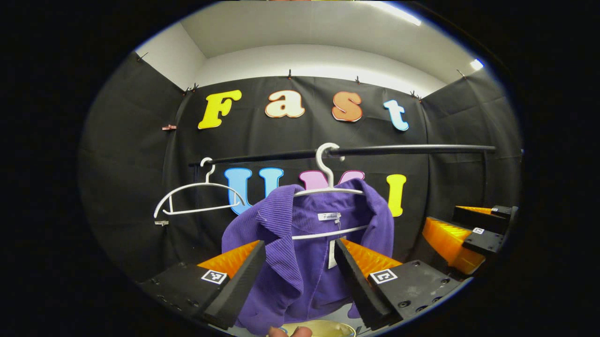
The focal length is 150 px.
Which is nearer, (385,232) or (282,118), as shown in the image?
(385,232)

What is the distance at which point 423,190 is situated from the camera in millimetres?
756

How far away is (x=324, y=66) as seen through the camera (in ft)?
3.39

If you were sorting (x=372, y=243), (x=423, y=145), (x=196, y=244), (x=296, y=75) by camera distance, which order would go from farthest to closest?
1. (x=296, y=75)
2. (x=196, y=244)
3. (x=372, y=243)
4. (x=423, y=145)

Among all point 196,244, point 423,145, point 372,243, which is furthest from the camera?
point 196,244

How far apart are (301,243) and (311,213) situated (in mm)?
71

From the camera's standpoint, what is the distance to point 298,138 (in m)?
0.81

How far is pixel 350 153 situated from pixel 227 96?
3.181 feet

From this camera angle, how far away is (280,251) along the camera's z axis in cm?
18.5

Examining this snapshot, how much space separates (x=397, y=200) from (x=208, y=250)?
4.082 feet

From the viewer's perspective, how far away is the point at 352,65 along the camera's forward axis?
3.402 feet

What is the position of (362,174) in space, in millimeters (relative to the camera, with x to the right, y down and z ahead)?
(331, 24, 752)

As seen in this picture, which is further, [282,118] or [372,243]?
[282,118]

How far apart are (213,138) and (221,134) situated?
5.9cm

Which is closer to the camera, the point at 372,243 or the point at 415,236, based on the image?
the point at 372,243

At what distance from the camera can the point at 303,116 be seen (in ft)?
2.70

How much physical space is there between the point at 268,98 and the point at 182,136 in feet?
2.15

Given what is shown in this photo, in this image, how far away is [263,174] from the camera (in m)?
0.76

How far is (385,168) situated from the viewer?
76.6cm

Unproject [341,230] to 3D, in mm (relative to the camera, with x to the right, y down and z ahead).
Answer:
(86, 142, 278)

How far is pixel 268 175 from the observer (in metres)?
0.76

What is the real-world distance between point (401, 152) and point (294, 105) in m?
0.76

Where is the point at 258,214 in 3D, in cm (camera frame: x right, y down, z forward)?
(-6.2, 7.4, 20.8)
